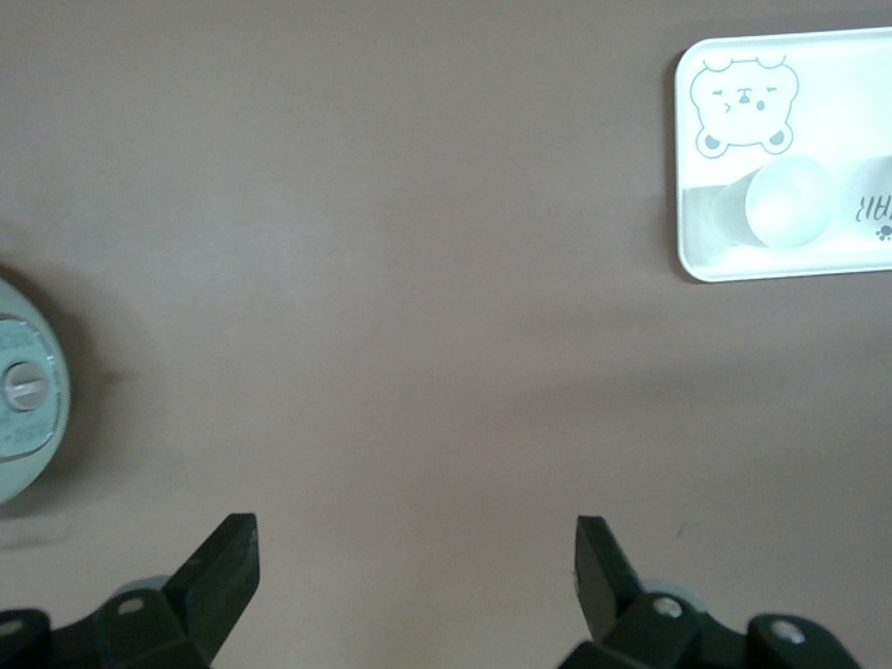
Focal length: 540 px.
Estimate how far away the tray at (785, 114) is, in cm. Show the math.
Actual span ~ 22.0 cm
Opposite edges: (782, 36), (787, 275)
Apparent span = sqrt((787 - 782)**2 + (275 - 36)**2) = 239 px
Depth = focal length * actual span / apparent span = 540 * 22.0 / 239 = 49.7 cm
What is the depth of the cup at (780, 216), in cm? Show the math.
Actual span ~ 7.3 cm
Opposite edges: (756, 170), (796, 246)
Apparent span = sqrt((796 - 756)**2 + (246 - 170)**2) = 86 px
Depth = focal length * actual span / apparent span = 540 * 7.3 / 86 = 45.8 cm
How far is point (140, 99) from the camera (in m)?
0.496
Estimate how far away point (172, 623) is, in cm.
9.9
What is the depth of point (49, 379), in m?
0.468
